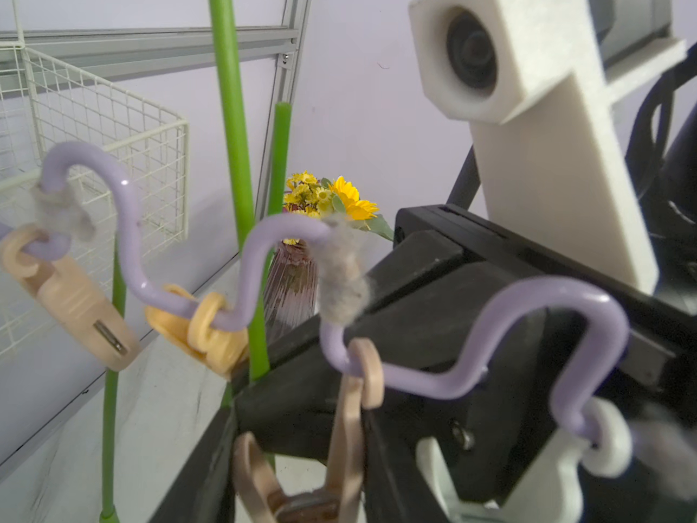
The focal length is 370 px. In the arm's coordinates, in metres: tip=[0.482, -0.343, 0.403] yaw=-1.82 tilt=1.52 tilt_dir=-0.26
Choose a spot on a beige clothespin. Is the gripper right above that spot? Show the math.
Beige clothespin: pixel (345, 408)
Spot straight below the gripper: (303, 427)
Error right in the image ≈ 0.006 m
Error up in the image ≈ -0.006 m (as if seen from straight overhead; perspective puts the point's pixel above the landing spot)
Image right, in the arm's axes = (cos(yaw), sin(yaw)) = (cos(-1.82), sin(-1.82)) = (-0.247, -0.969)
Image up, in the arm's axes = (-sin(yaw), cos(yaw)) = (0.969, -0.247)
Move = error right × image right + error up × image up = 0.006 × (-0.247, -0.969) + (-0.006) × (0.969, -0.247) = (-0.007, -0.004) m
New position = tip + move = (0.482, -0.343) + (-0.007, -0.004) = (0.475, -0.347) m
Length of the move = √((-0.007)² + (-0.004)²) = 0.008 m
Lined up (within 0.02 m)? 0.008 < 0.02, so yes
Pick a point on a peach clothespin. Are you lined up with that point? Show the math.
Peach clothespin: pixel (345, 441)
Spot straight below the gripper: (303, 427)
Error right in the image ≈ 0.007 m
Error up in the image ≈ -0.011 m
Image right, in the arm's axes = (cos(yaw), sin(yaw)) = (cos(-1.82), sin(-1.82)) = (-0.247, -0.969)
Image up, in the arm's axes = (-sin(yaw), cos(yaw)) = (0.969, -0.247)
Move = error right × image right + error up × image up = 0.007 × (-0.247, -0.969) + (-0.011) × (0.969, -0.247) = (-0.012, -0.004) m
New position = tip + move = (0.482, -0.343) + (-0.012, -0.004) = (0.470, -0.347) m
Length of the move = √((-0.012)² + (-0.004)²) = 0.013 m
Lined up (within 0.02 m)? 0.013 < 0.02, so yes
